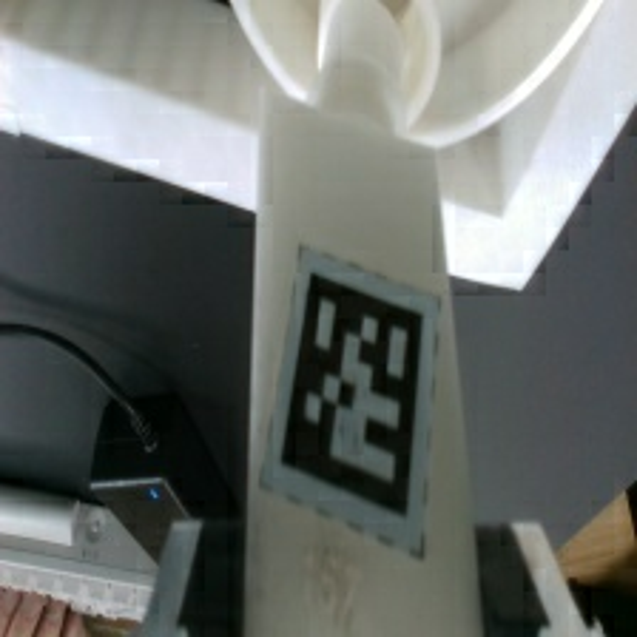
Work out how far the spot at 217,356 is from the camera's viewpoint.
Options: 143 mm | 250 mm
250 mm
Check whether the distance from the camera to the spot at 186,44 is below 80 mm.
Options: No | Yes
No
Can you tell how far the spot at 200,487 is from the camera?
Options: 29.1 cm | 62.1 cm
29.1 cm
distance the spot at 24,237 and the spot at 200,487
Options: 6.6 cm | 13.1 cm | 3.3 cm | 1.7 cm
13.1 cm
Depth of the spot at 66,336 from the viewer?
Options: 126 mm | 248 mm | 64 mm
248 mm
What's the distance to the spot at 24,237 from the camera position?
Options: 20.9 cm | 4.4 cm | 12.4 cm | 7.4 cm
20.9 cm
